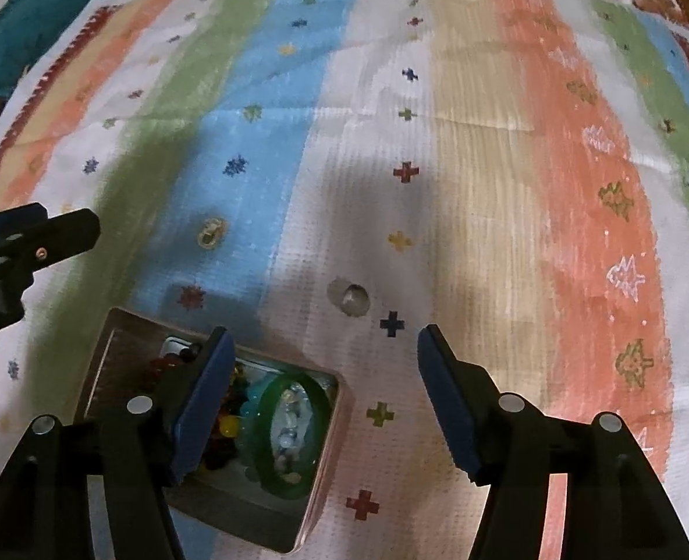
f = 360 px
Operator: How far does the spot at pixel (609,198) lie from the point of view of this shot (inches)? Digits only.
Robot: 9.3
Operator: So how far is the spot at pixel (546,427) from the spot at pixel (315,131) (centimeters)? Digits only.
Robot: 27.3
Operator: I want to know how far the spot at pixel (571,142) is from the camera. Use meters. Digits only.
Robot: 0.256
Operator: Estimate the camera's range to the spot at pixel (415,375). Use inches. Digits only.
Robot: 8.2
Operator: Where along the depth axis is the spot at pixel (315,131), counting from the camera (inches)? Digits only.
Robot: 11.0
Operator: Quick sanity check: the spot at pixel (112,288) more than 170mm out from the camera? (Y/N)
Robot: Y
